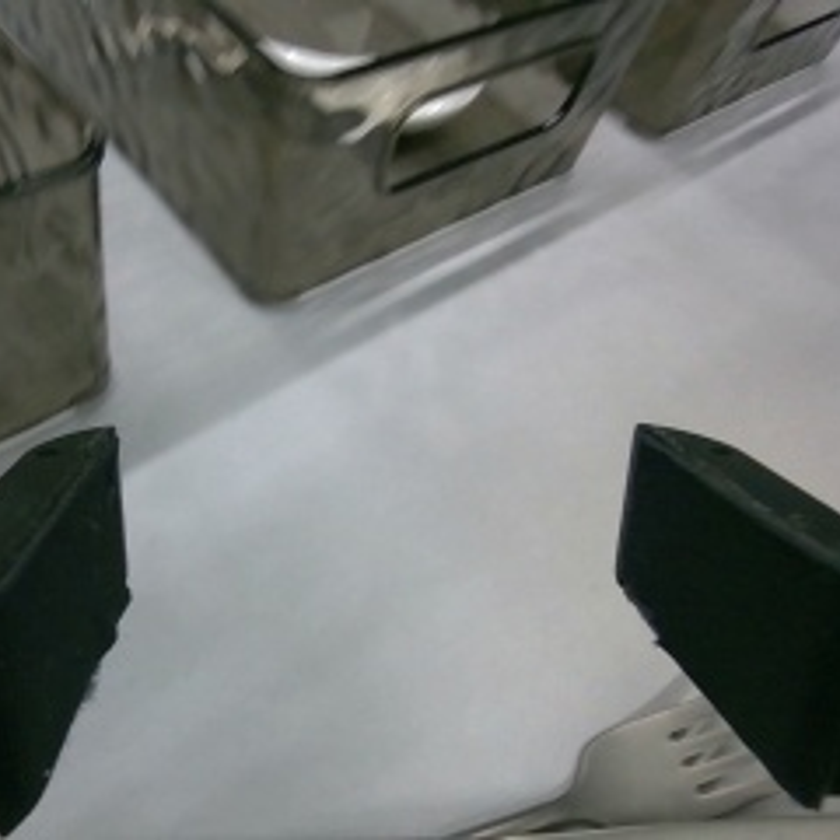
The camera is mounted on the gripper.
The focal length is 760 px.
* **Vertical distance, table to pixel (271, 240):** 2.7 cm
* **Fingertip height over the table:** 7.6 cm
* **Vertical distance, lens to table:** 17.3 cm
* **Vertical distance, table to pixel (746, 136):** 0.0 cm
